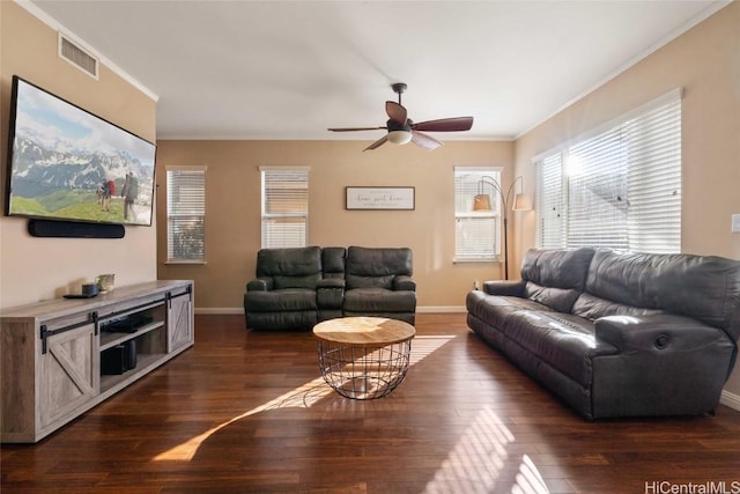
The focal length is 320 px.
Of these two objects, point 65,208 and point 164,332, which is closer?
point 65,208

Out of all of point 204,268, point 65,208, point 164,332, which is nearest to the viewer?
point 65,208

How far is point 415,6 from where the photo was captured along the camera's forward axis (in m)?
2.26

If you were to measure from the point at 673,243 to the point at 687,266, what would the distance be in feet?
2.02

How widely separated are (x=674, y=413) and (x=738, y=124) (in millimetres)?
1935

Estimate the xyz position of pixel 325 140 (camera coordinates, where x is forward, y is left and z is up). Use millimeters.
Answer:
(5121, 704, 1681)

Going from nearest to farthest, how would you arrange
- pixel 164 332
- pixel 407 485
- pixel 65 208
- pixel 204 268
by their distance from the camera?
pixel 407 485 < pixel 65 208 < pixel 164 332 < pixel 204 268

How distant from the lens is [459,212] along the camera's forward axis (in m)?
5.26

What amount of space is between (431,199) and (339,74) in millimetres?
2556

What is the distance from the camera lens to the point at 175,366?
3002mm

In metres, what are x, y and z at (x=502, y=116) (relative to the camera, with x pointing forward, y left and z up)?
(4.34, -1.77, 1.75)

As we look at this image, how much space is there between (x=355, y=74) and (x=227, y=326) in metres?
3.49

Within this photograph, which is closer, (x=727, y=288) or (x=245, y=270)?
(x=727, y=288)

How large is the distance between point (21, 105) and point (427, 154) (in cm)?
444

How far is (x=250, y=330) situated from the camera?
13.7 ft

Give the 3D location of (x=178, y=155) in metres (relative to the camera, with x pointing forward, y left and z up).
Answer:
(5.04, 2.98, 1.42)

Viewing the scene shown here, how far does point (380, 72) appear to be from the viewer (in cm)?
313

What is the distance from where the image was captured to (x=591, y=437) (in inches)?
73.6

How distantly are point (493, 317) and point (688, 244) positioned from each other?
1.61 metres

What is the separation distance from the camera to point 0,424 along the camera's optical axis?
179 centimetres

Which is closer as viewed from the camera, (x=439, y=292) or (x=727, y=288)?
(x=727, y=288)

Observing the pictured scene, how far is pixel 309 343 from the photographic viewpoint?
3684 millimetres

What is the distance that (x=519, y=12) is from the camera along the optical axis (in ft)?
7.59
